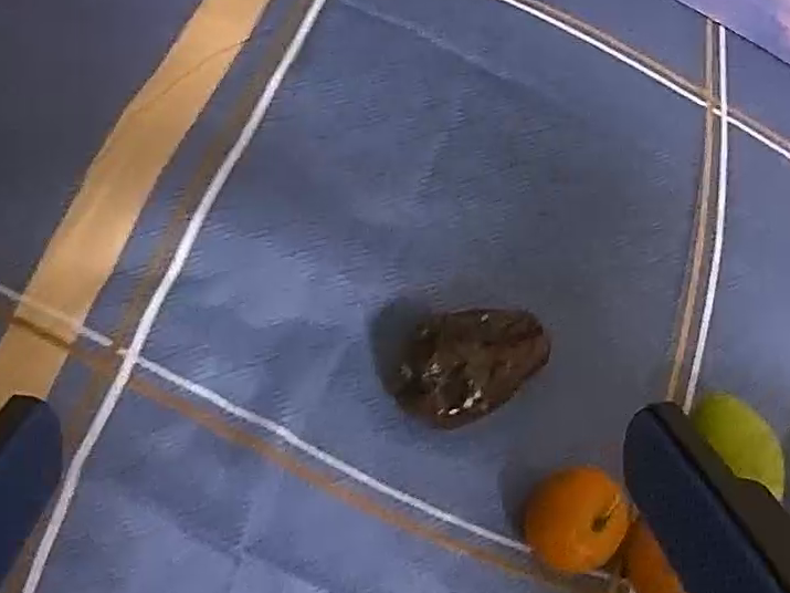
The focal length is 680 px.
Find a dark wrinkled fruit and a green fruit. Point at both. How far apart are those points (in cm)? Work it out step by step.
Dark wrinkled fruit: pixel (471, 365), depth ~ 20.2 cm
Green fruit: pixel (741, 437), depth ~ 20.0 cm
Difference in the image plane ~ 10.9 cm
Depth difference = 20.2 - 20.0 = 0.2 cm
Straight-line distance = sqrt(difference in the image plane**2 + depth difference**2) = sqrt(10.9**2 + 0.2**2) = 10.9 cm
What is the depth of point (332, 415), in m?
0.22
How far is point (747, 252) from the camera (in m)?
0.26
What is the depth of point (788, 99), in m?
0.31
